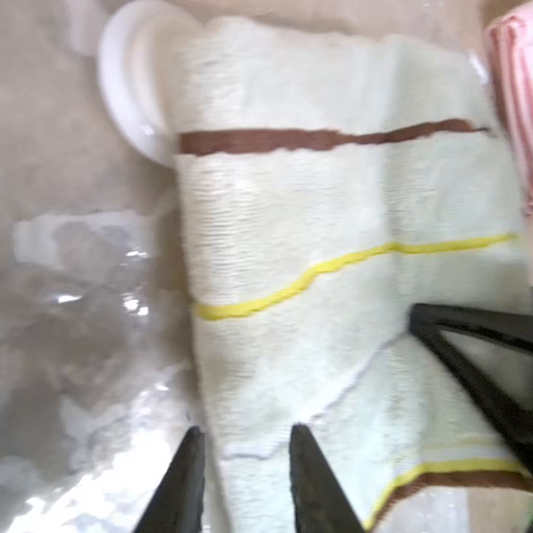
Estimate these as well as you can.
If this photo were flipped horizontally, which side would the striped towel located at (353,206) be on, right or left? Left
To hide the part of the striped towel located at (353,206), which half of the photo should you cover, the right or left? Right
